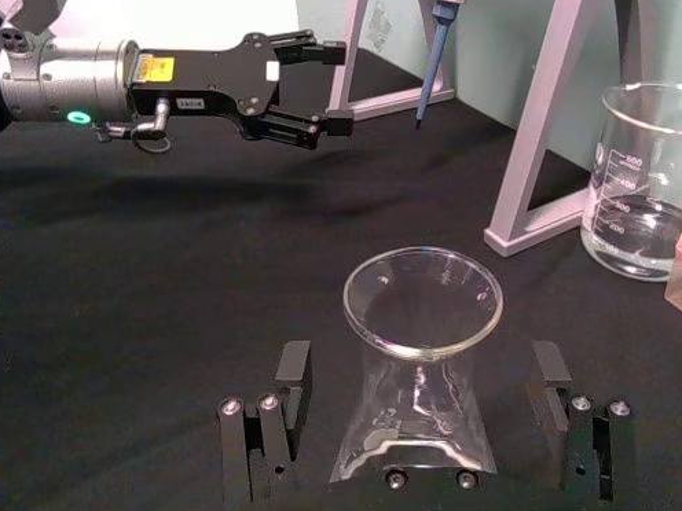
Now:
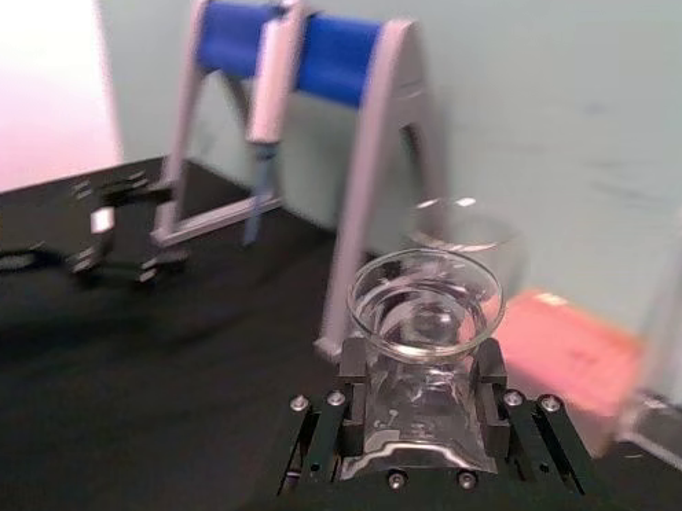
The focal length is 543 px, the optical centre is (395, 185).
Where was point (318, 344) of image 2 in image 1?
[488, 232]
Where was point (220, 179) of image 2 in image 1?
[392, 67]
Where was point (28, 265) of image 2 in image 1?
[204, 109]
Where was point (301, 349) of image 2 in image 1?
[464, 238]
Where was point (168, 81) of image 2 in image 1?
out of view
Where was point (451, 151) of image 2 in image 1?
[671, 26]
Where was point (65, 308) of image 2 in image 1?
[238, 169]
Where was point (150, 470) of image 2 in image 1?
[301, 327]
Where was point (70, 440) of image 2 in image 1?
[232, 285]
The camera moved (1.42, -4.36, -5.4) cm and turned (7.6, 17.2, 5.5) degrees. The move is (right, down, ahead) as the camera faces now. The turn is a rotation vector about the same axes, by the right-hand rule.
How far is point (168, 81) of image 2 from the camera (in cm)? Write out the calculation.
In image 1: out of view, so can't triangulate
Depth: about 88.0 cm
